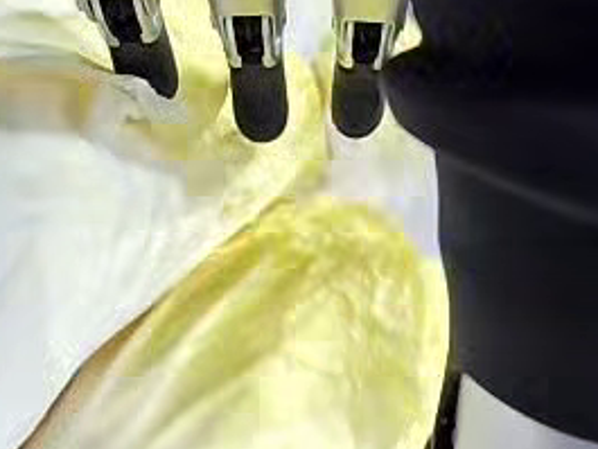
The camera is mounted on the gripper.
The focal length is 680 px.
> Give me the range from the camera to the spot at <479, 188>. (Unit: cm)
6.0
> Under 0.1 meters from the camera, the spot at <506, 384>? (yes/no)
yes
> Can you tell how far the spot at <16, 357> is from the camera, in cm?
16.6
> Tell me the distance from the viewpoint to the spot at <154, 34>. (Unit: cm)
15.5
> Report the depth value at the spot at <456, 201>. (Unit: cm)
6.1
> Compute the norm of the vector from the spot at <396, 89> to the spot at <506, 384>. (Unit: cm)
3.0
